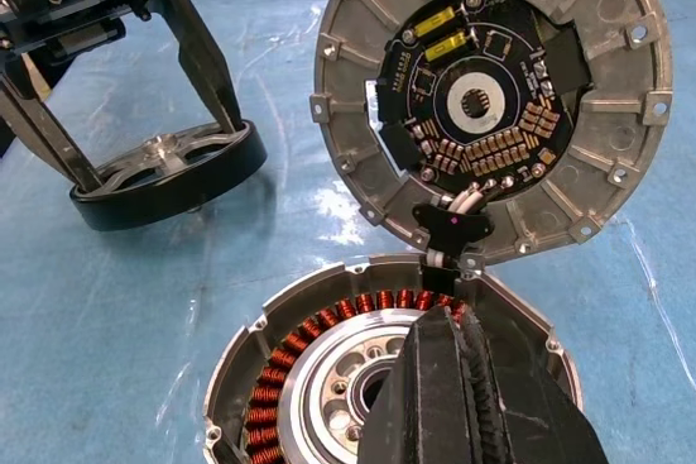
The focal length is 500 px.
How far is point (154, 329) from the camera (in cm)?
18.6
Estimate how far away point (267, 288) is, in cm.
19.5
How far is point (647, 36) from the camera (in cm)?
10.6
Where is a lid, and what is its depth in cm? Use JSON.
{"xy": [498, 95], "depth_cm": 12.8}
